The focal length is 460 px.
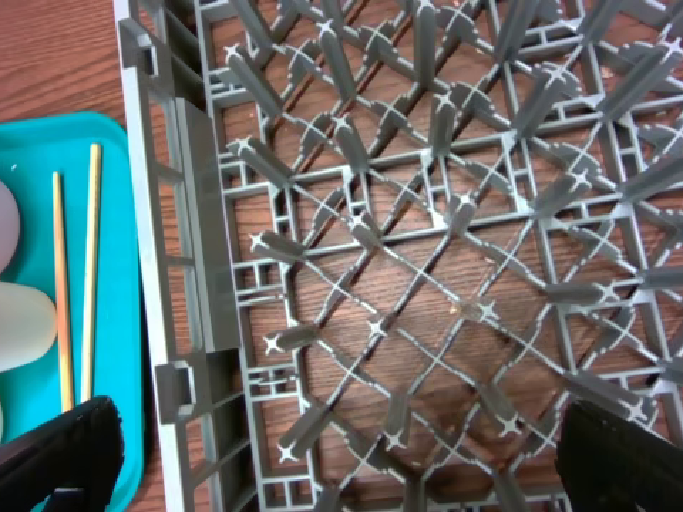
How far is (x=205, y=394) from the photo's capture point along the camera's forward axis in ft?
0.834

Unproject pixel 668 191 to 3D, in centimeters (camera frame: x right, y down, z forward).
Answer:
(20.1, -4.0, 28.3)

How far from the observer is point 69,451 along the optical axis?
77mm

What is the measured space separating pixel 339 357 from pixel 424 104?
0.180 meters

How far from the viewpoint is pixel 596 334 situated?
0.918 ft

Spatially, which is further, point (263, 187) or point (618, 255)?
point (263, 187)

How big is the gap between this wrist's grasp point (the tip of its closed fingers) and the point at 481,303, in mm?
176

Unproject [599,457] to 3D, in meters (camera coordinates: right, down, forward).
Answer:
(0.046, 0.036, 0.081)

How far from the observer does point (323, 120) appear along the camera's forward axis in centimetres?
30.5

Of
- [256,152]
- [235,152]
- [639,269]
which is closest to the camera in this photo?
[256,152]

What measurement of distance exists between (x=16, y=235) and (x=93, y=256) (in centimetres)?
6.3

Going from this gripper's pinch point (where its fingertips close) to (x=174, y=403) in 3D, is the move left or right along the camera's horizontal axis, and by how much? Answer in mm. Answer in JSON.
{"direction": "left", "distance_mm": 84}

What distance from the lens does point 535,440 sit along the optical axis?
27.5 centimetres

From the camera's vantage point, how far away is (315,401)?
30.1 centimetres

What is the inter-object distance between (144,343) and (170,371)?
11.5 centimetres

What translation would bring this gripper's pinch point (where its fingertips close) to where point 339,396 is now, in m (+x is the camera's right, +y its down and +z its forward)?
(-0.001, 0.058, 0.211)

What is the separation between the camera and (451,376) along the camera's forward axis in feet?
0.968

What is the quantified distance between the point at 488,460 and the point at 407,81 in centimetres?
25.3

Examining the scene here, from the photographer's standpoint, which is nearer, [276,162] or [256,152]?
[256,152]

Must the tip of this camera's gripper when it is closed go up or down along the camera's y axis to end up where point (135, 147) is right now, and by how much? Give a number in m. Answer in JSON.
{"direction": "up", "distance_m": 0.092}

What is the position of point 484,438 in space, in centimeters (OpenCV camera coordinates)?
(8.9, 11.4, 28.8)

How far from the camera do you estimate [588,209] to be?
11.30 inches

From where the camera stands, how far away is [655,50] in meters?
0.211

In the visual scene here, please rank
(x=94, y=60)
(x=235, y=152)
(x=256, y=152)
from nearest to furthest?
(x=256, y=152) < (x=235, y=152) < (x=94, y=60)

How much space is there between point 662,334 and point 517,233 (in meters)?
0.100

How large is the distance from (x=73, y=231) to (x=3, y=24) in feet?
0.665

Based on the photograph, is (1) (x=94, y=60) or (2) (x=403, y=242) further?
(1) (x=94, y=60)
